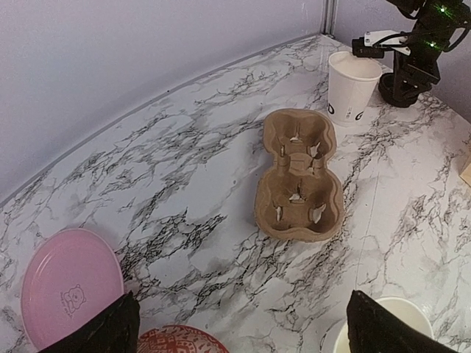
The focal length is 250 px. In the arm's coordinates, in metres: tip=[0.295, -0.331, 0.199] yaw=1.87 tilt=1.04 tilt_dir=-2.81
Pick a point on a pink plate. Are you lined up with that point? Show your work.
Pink plate: at (70, 287)
Spot straight below the gripper: (254, 325)
Gap right in the picture ≈ -0.259 m
Gap up in the picture ≈ 0.028 m
Picture right, in the arm's axes = (cos(yaw), sin(yaw)) = (cos(1.87), sin(1.87)) = (-0.295, 0.956)
Picture up, in the arm's axes = (-sin(yaw), cos(yaw)) = (-0.956, -0.295)
Move = gap right × picture right + gap up × picture up = -0.259 × (-0.295, 0.956) + 0.028 × (-0.956, -0.295) = (0.050, -0.256) m
Goal = tip + move = (0.295, -0.331) + (0.050, -0.256) = (0.345, -0.587) m
Length of the move = √(0.050² + (-0.256)²) = 0.261 m
Lined up (within 0.02 m)? 0.261 ≥ 0.02, so no
